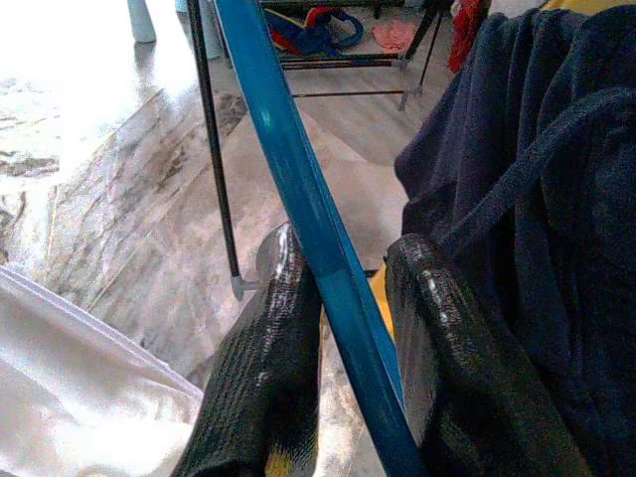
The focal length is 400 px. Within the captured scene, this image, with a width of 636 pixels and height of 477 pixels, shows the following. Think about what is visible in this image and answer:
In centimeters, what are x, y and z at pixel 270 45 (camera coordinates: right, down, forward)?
(-0.9, -3.6, 7.6)

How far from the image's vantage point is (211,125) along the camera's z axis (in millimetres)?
616

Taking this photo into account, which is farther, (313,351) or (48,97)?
(48,97)

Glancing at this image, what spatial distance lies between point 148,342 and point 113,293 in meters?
0.14

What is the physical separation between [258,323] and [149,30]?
1454 mm

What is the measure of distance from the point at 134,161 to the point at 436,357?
42.37 inches

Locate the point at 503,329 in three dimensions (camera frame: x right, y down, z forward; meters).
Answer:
(0.029, 0.015, 0.064)

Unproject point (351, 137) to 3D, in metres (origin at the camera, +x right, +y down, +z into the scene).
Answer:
(0.091, -0.252, 1.055)

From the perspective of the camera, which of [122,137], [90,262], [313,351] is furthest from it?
[122,137]

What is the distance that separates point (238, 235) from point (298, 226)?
839 mm

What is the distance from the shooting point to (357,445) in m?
0.66

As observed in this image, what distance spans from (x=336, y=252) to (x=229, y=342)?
0.077ft

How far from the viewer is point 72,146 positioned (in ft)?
3.38

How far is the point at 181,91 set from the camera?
1.16m

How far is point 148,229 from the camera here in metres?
0.90

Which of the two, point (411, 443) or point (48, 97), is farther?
point (48, 97)

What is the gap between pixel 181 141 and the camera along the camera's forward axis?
105.2 cm

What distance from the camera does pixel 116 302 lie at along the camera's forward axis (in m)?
0.80

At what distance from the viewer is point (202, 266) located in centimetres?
84.6

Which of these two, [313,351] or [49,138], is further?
[49,138]

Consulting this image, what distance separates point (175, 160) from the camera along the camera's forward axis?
101.4 centimetres

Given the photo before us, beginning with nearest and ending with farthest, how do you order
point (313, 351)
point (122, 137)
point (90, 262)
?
point (313, 351)
point (90, 262)
point (122, 137)

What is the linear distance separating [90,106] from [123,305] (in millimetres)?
639
